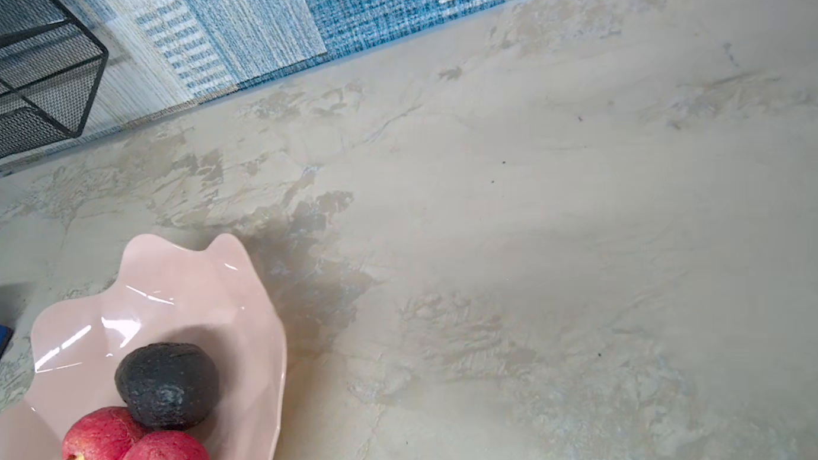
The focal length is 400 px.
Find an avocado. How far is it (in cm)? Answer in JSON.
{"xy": [165, 376], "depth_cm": 26.7}
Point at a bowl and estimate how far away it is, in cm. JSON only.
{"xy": [181, 294], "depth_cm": 33.3}
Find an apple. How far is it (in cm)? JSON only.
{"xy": [106, 433], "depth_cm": 26.5}
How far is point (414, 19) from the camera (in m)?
0.462
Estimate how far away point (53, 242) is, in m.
0.491
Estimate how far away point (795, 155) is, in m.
0.256
